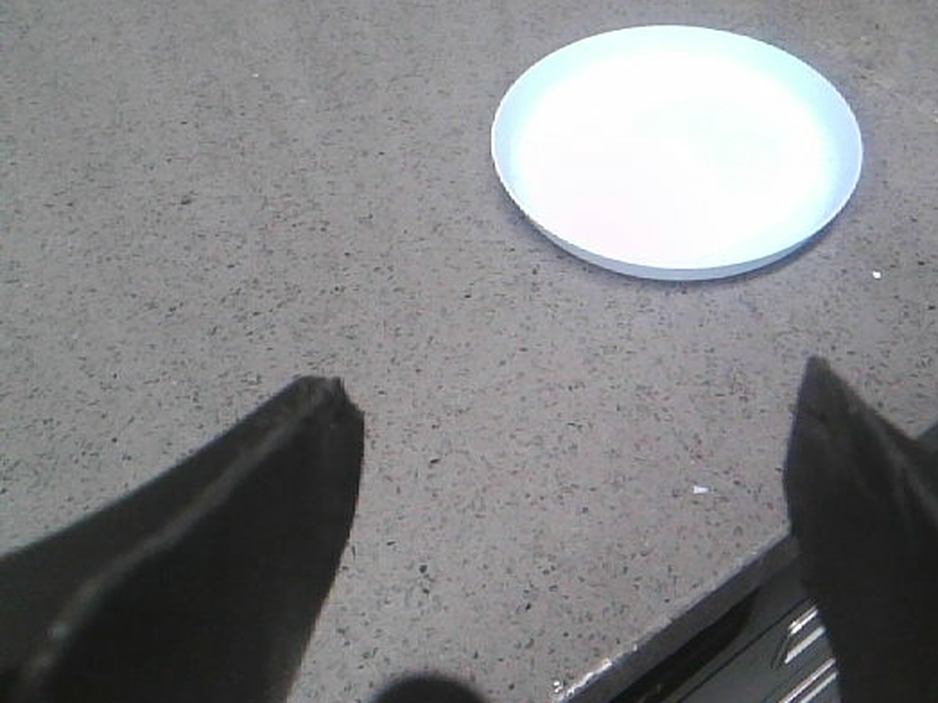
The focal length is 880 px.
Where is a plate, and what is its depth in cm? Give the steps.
Pixel: (671, 151)
Endpoints: (492, 152), (861, 152)
Span in the image = 861 - 492 = 369 px
True span ≈ 17.9 cm
Distance from the camera = focal length × true span / span in the image = 880 × 17.9 / 369 = 42.7 cm
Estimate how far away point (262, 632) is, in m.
0.09
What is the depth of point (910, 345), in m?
0.36
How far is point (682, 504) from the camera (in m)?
0.32
